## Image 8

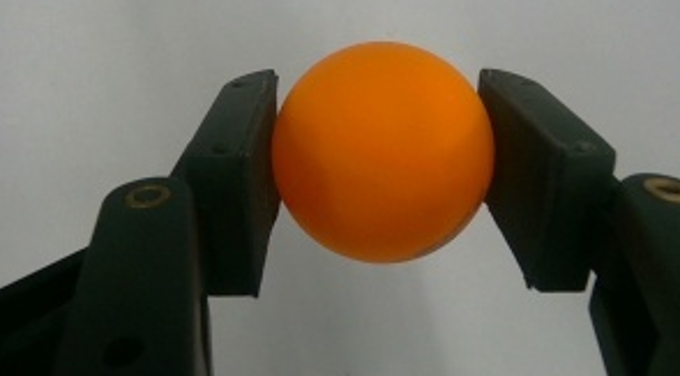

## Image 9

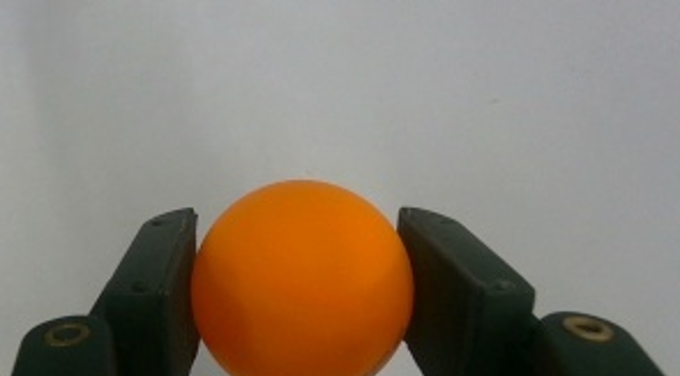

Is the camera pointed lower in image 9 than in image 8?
No

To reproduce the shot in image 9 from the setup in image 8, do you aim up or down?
Up

